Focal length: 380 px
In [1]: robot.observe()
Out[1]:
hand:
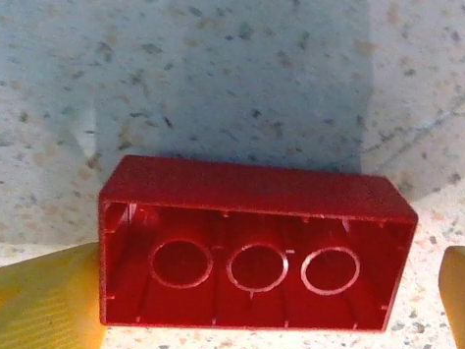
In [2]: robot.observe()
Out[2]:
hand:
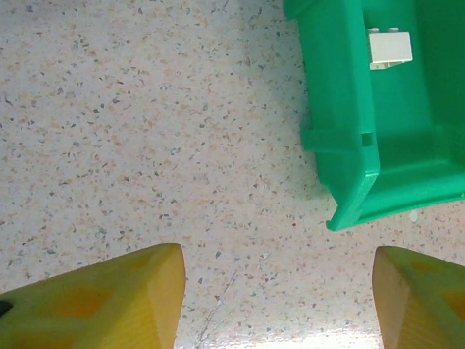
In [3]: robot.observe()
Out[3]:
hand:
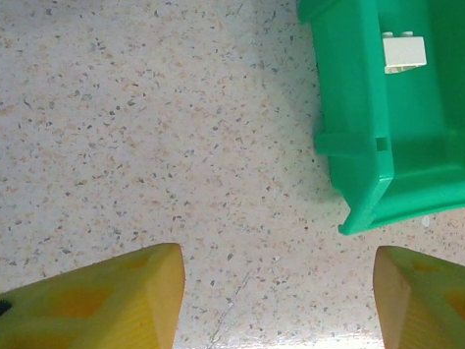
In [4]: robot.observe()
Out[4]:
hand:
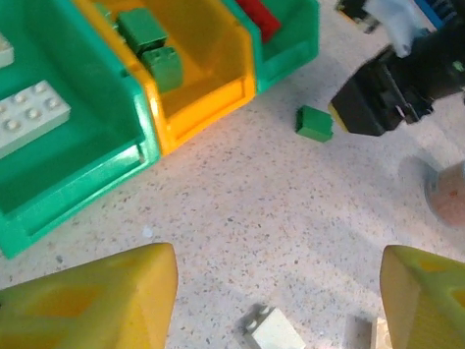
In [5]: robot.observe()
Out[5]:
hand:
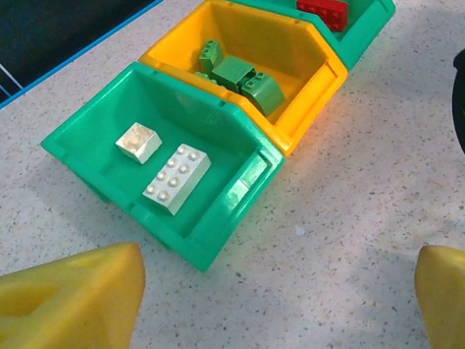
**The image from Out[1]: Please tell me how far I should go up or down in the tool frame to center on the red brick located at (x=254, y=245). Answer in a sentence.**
Relative to where the jaws point in the wrist view, the red brick located at (x=254, y=245) is 0.5 in up.

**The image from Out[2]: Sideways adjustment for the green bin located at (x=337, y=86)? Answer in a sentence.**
For the fingers to line up with the green bin located at (x=337, y=86), the hand should shift 1.3 in to the right.

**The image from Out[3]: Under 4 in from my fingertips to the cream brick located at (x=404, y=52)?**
nope

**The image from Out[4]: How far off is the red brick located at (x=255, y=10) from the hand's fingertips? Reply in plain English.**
Distance from the fingertips to the red brick located at (x=255, y=10): 15.7 in.

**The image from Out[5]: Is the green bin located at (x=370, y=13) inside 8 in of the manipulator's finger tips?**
nope

